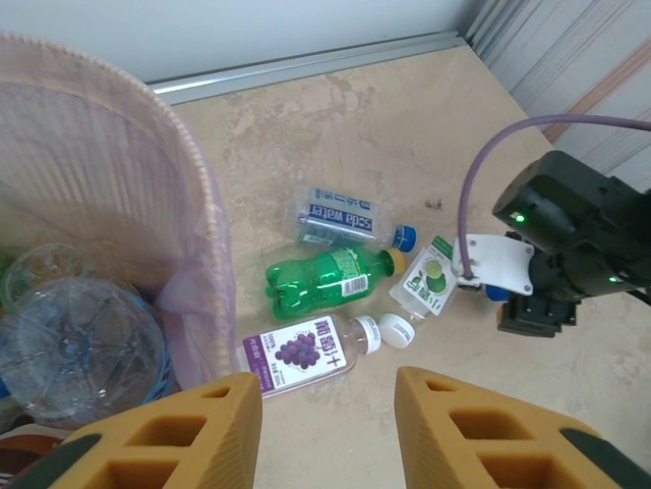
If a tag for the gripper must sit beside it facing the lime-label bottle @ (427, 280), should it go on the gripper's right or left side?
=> right
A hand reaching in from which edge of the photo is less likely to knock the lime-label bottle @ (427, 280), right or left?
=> left
